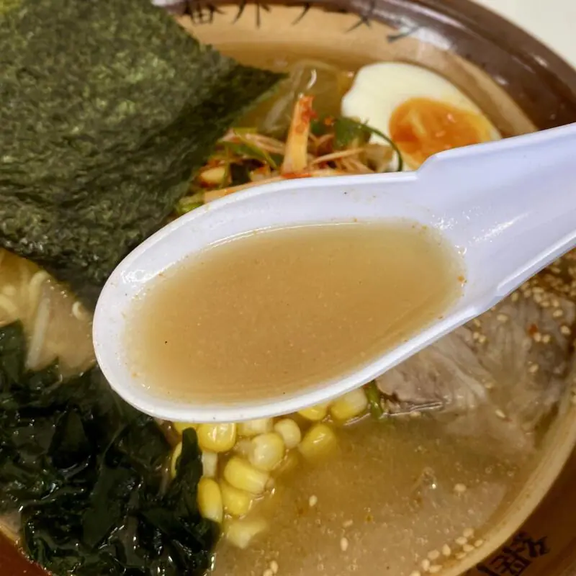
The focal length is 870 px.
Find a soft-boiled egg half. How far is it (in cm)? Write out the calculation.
Location: (415, 111)
Endpoints: (351, 88), (499, 138)
Size in the image = sqrt((499 - 351)^2 + (138 - 88)^2) = 156 px
True size ≈ 4.9 cm
Depth = focal length * true size / size in the image = 870 * 4.9 / 156 = 27.3 cm
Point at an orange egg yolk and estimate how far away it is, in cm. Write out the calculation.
Location: (433, 129)
Endpoints: (389, 130), (489, 126)
Size in the image = sqrt((489 - 389)^2 + (130 - 126)^2) = 100 px
True size ≈ 3.1 cm
Depth = focal length * true size / size in the image = 870 * 3.1 / 100 = 27.0 cm
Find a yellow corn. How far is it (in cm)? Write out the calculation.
Location: (245, 476)
Endpoints: (226, 465), (265, 487)
Size in the image = sqrt((265 - 226)^2 + (487 - 465)^2) = 45 px
True size ≈ 1.2 cm
Depth = focal length * true size / size in the image = 870 * 1.2 / 45 = 23.2 cm
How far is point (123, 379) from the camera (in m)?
0.22
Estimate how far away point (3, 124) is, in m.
0.24
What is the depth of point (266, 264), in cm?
23.3
